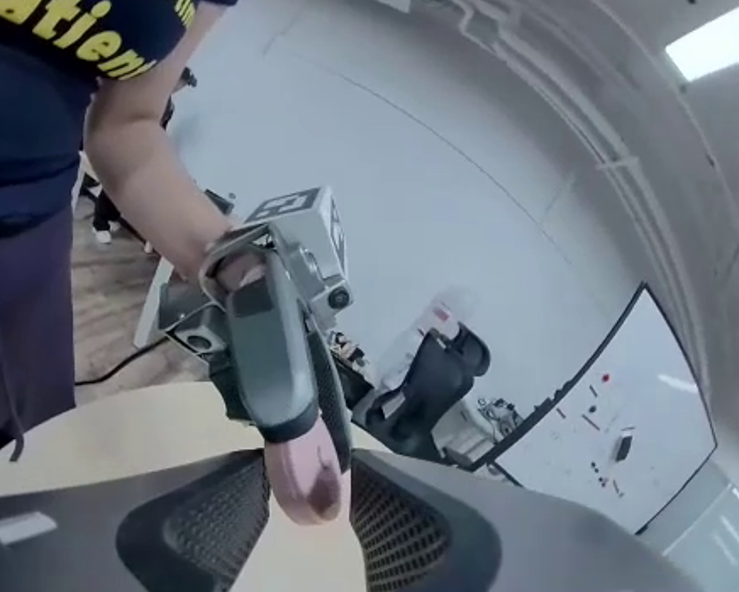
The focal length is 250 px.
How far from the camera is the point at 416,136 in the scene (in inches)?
70.39

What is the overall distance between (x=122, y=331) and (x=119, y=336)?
51 mm

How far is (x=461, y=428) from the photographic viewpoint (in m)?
1.661

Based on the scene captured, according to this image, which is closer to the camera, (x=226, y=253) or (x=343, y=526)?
(x=226, y=253)

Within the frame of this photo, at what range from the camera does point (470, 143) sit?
1.810 m

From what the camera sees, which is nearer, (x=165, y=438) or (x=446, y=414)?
(x=165, y=438)

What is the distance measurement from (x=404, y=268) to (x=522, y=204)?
42.22 inches

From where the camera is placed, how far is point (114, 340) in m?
0.985

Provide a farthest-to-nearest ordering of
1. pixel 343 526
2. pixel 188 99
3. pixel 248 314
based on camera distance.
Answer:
pixel 188 99 > pixel 343 526 > pixel 248 314

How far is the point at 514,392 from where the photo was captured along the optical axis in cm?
213.0

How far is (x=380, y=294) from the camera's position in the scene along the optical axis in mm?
1982

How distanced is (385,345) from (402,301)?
1.238ft

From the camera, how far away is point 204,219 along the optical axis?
201mm

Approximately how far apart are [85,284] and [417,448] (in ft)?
7.635

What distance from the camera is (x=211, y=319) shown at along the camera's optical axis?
15.0cm

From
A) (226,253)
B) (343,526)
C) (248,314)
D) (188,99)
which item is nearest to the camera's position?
(248,314)

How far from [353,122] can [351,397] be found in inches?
76.73

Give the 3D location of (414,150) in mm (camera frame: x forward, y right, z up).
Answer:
(1804, 355, 1062)

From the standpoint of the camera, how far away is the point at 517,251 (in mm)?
1953

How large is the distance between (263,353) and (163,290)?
15.6 cm

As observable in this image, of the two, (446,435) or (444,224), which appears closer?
(446,435)

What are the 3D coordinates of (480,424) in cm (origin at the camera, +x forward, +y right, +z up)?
(157.0, 77.0, -83.0)

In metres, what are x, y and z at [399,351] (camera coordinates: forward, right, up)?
(1.916, 0.230, -0.416)
